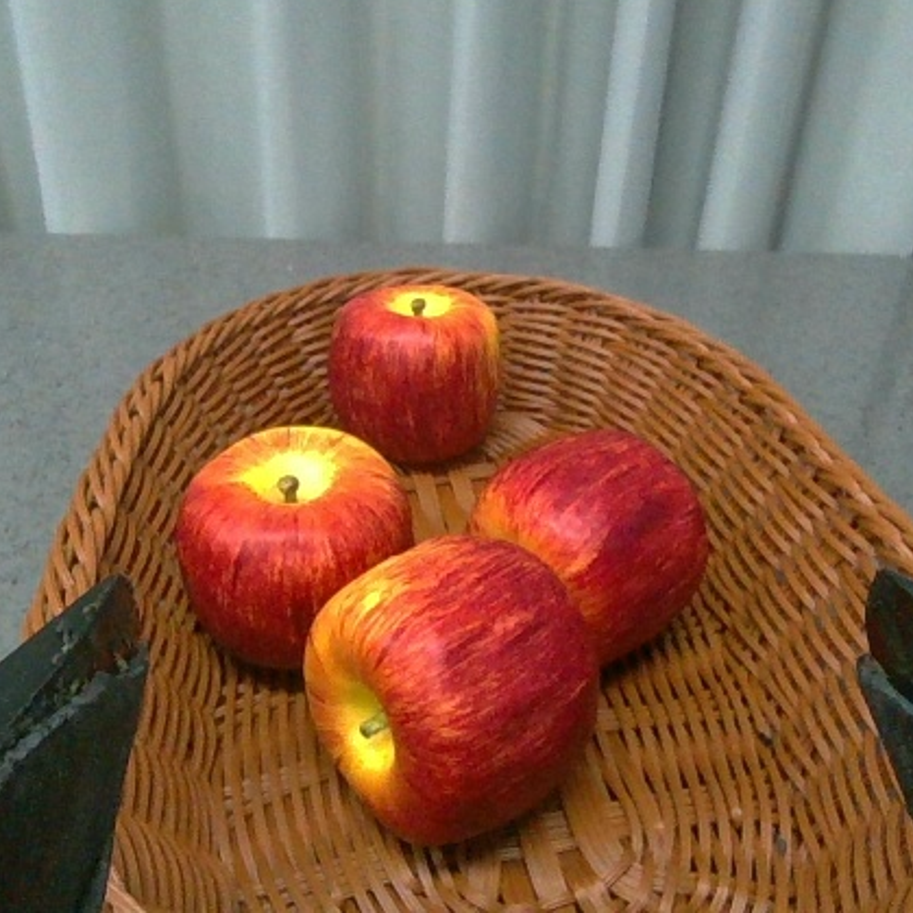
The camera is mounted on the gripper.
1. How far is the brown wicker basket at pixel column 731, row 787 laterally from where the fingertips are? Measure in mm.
right: 79
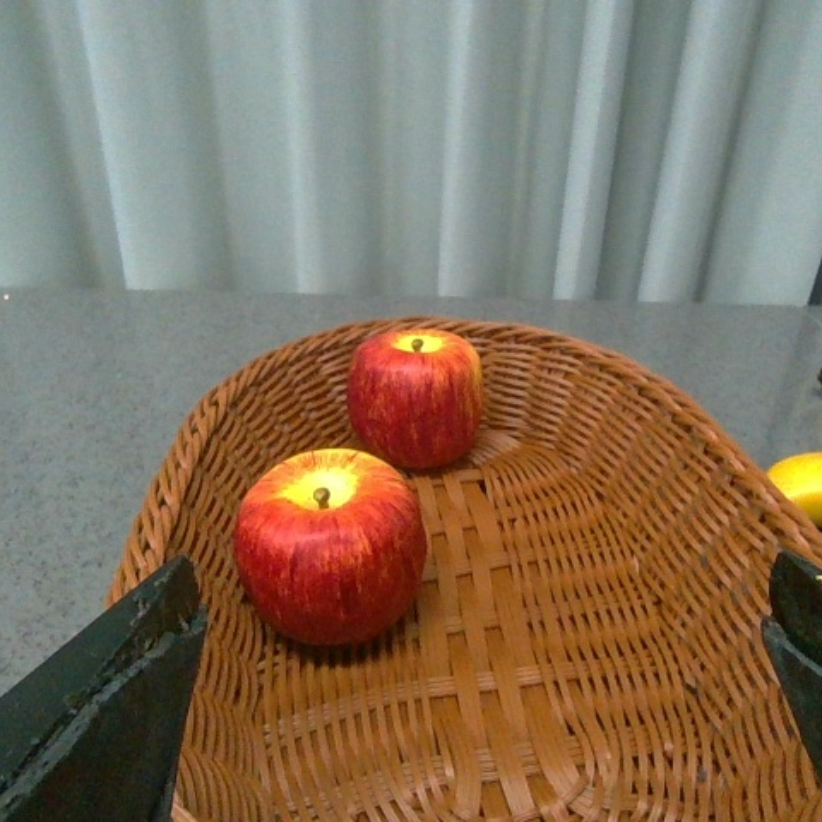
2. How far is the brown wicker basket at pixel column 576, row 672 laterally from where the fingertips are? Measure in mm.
right: 53
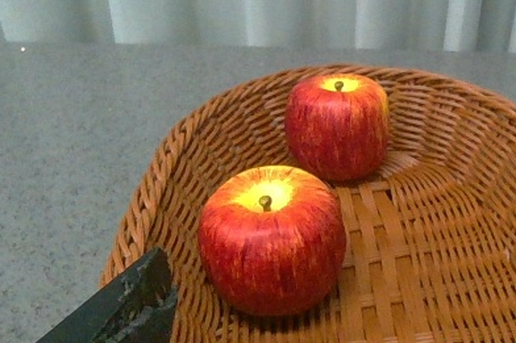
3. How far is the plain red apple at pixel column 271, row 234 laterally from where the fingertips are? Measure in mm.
left: 36
